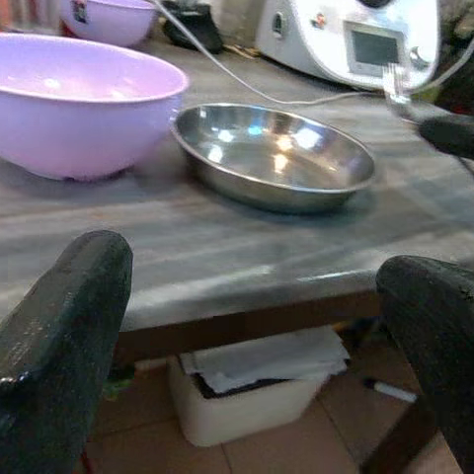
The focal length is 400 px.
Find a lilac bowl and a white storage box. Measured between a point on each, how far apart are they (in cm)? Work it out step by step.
Lilac bowl: pixel (65, 108), depth ≈ 19.4 cm
White storage box: pixel (210, 422), depth ≈ 81.3 cm
Gap in the image plane ≈ 44.1 cm
Depth gap = 81.3 − 19.4 = 61.9 cm
Total distance = √(gap in the image plane² + depth gap²) = √(44.1² + 61.9²) = 76.0 cm
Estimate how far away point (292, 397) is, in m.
0.855
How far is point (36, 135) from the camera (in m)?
0.208
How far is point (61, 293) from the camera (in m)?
0.068
